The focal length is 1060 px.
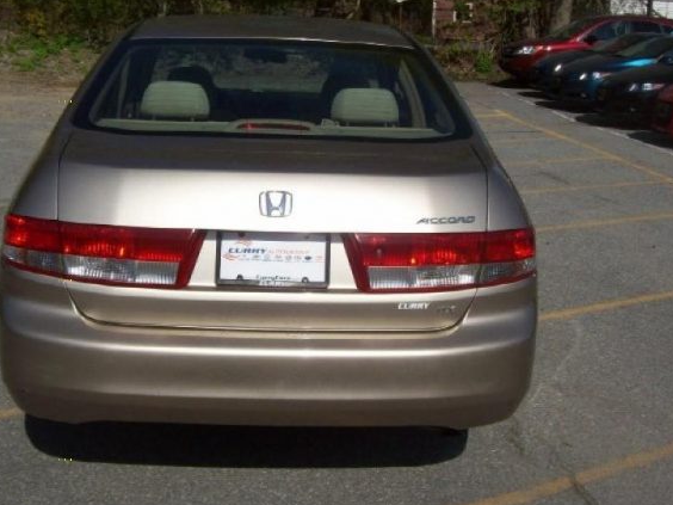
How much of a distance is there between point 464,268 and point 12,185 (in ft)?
23.9

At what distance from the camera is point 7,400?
458cm

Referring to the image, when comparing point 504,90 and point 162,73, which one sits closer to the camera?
point 162,73

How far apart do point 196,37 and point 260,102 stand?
2.55 feet

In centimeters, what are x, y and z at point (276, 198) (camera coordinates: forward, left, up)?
(334, 19, 17)

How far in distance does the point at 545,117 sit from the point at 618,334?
40.4 ft

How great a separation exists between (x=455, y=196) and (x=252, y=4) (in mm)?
27362

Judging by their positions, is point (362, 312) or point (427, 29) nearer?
point (362, 312)

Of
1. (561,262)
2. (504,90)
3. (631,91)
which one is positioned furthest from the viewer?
(504,90)

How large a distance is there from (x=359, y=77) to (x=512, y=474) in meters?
1.80

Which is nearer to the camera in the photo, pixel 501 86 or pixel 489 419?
pixel 489 419

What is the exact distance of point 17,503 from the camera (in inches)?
144

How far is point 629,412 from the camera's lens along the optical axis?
481 cm

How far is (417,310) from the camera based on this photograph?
3.45 meters

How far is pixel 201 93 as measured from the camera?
4.26m

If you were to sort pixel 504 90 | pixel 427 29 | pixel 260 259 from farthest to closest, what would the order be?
pixel 427 29
pixel 504 90
pixel 260 259

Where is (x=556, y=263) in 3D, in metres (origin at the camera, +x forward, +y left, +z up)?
(7.55, -1.55, -0.07)

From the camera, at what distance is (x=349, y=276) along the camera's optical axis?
11.2 feet

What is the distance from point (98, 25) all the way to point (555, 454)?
22.9 metres

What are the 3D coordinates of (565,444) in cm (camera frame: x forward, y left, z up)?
(442, -94, -79)

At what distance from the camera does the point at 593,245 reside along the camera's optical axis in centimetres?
818

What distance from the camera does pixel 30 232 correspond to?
3439 millimetres

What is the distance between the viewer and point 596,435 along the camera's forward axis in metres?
4.53
